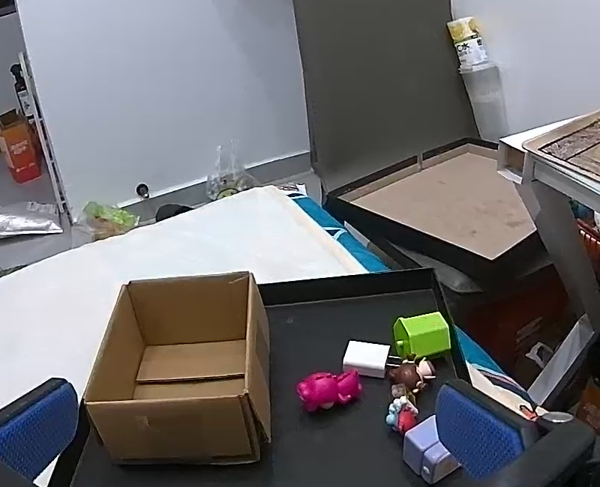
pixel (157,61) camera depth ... 1.76 metres
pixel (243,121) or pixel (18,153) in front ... pixel (243,121)
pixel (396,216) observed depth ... 0.97 metres
